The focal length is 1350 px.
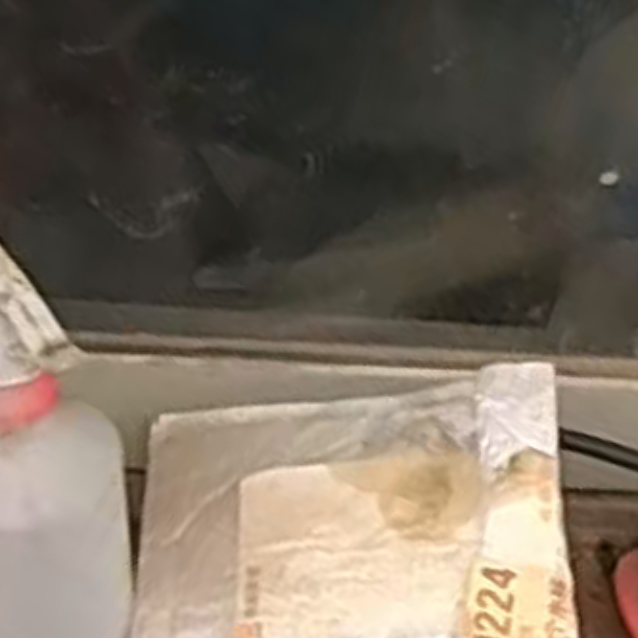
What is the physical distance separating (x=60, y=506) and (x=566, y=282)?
31.9 cm

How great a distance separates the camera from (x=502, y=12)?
0.496 m

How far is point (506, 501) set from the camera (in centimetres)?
49.8

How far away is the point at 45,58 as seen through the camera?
20.14 inches

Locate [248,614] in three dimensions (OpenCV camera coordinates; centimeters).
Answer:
(-2.7, 11.4, 51.7)

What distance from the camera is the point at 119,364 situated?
0.573m

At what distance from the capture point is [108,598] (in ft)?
1.650

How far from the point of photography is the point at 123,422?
578 millimetres

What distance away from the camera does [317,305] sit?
0.654 m

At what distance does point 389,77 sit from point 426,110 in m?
0.019

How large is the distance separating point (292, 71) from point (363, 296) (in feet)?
0.550

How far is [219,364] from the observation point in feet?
1.902

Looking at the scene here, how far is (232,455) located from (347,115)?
0.147 meters

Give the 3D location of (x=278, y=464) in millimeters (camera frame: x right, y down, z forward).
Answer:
(-16, 60, 553)

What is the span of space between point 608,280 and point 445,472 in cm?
18.9

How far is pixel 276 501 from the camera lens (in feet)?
1.774

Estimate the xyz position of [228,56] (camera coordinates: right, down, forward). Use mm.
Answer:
(-33, -97, 514)
